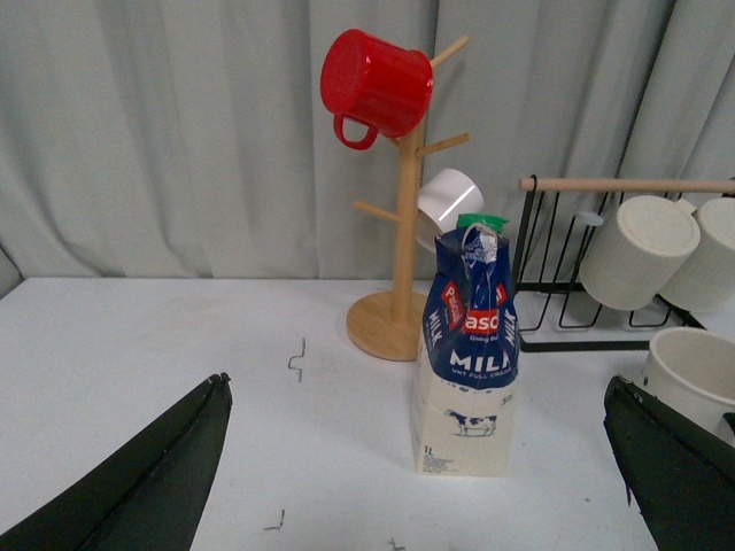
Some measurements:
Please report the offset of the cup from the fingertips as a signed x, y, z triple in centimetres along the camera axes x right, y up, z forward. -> (29.0, -6.1, 31.4)
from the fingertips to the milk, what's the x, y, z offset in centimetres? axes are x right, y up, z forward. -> (5.5, -2.5, 19.3)
